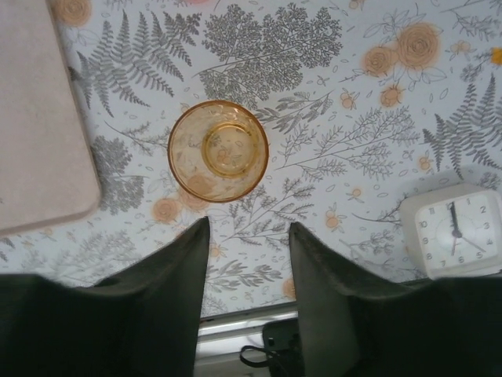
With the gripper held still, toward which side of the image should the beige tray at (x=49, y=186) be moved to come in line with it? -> right
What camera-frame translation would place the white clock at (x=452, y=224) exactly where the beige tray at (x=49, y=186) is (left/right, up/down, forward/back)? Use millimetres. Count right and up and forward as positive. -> -437, 38, 42
